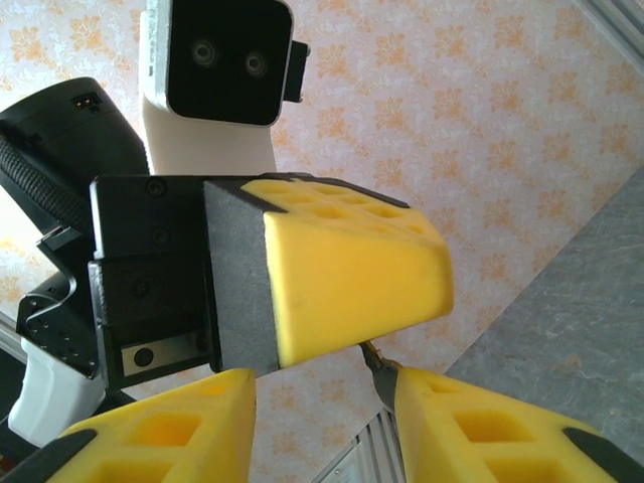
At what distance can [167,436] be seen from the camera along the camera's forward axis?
0.242 ft

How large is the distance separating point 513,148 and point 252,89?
24.22 inches

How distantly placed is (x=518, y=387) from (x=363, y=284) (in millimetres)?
517

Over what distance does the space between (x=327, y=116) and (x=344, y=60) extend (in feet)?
0.29

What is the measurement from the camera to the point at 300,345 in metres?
0.08

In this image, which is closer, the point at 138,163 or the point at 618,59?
the point at 138,163

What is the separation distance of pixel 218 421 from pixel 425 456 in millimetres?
38

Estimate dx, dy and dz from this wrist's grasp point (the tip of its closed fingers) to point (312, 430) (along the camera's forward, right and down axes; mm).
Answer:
(636, -26, 322)

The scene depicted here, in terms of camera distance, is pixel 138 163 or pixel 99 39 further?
pixel 99 39

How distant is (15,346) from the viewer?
0.66m

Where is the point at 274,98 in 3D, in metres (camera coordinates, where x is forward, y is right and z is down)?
(0.142, -0.019, -0.051)

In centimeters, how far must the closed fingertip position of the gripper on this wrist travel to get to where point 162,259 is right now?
6.6

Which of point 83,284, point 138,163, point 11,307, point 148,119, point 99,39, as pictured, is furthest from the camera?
point 11,307

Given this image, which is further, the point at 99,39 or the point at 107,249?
the point at 99,39

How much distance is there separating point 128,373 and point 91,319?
0.374 feet

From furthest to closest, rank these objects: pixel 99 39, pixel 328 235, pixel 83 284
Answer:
pixel 99 39 > pixel 83 284 > pixel 328 235

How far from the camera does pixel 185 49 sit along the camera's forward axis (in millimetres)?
120

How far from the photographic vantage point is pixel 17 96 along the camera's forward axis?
618 millimetres

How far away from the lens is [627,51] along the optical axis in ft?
2.02

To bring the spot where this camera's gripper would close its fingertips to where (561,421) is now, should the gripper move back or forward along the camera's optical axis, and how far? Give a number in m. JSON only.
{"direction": "back", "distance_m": 0.027}

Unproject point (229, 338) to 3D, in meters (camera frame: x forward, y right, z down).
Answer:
(0.106, -0.026, 0.027)

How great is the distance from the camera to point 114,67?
2.005 ft

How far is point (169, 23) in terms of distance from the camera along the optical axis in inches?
4.55

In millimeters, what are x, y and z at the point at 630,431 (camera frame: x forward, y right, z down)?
(364, 284, 180)

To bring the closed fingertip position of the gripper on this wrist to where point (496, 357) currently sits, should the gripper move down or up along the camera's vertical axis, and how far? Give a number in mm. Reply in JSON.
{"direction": "down", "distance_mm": 140}

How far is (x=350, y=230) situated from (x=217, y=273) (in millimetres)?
45

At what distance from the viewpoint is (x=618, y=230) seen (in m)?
0.54
